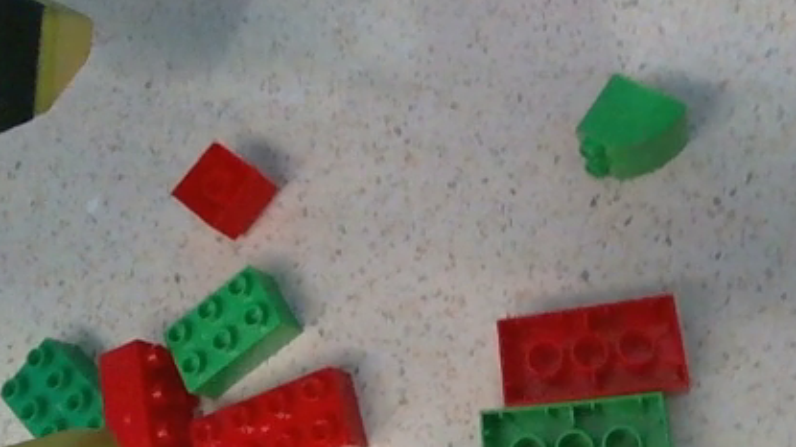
Operator: To slide the upturned red lego at (x=593, y=352) to the nearest side edge of the photo, which way should it move, right or left?
Robot: Right
Operator: Counting pixel rows from the top of the image, which of the upturned red lego at (x=593, y=352) or the rounded green lego at (x=630, y=123) has the higher row index?
Robot: The upturned red lego
